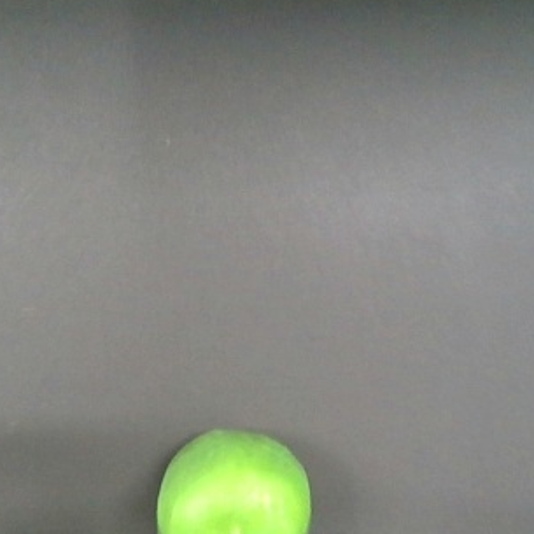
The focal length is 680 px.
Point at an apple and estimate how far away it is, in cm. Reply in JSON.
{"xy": [235, 512], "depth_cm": 30.7}
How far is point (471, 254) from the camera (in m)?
0.36
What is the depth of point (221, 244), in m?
0.36
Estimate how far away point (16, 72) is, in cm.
34.7
